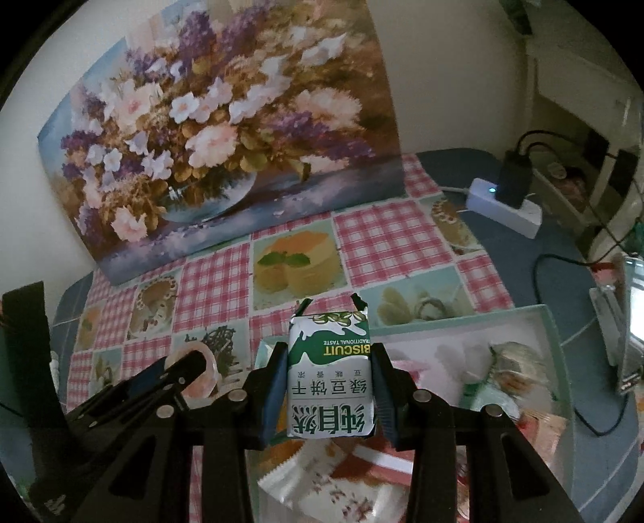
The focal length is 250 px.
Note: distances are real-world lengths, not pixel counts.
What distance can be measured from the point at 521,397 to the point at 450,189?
0.29 m

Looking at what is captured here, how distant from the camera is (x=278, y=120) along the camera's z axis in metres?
0.25

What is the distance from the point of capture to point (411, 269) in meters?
0.26

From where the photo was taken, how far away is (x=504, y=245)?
0.837 ft

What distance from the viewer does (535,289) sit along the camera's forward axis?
0.21m

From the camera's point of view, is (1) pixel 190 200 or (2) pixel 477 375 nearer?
(2) pixel 477 375

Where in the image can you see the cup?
[209,368]

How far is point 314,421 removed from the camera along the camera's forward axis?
96 millimetres

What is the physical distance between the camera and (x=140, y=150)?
0.782 ft

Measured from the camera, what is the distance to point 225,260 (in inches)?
13.24

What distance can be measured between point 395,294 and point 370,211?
0.440 feet

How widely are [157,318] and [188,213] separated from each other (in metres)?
0.16

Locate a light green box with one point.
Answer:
(552, 322)

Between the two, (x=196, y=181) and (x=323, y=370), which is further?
(x=196, y=181)

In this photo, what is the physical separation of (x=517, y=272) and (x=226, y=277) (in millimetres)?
375

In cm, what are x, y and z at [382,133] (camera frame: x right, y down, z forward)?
(7.4, -19.4, 27.3)

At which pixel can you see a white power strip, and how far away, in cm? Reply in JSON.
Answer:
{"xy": [503, 205], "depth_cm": 25.5}

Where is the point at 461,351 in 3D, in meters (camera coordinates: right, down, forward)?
(0.127, 0.064, 0.201)

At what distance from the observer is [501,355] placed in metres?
0.16

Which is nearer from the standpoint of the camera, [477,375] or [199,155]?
[477,375]
